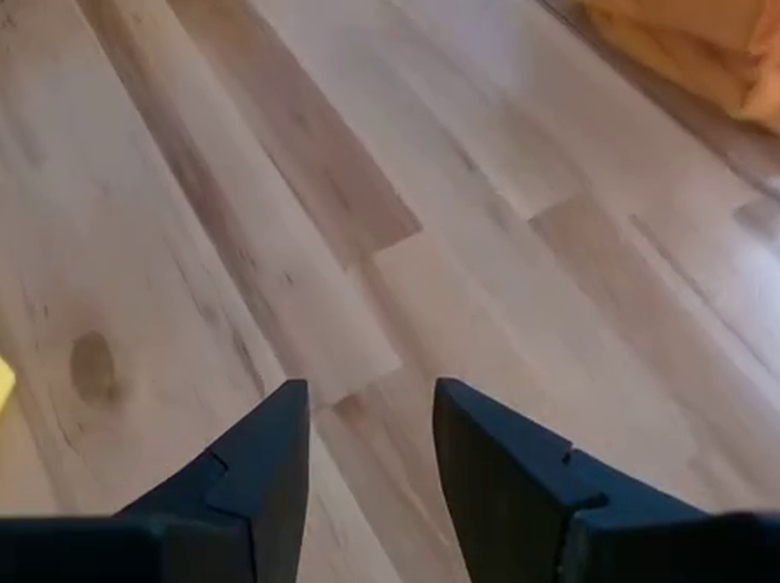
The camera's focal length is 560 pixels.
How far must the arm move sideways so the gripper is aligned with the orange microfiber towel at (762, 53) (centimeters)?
19.1cm to the right.
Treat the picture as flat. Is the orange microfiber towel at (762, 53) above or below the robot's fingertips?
Above.
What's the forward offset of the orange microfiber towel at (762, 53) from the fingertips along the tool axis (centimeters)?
18.4cm.
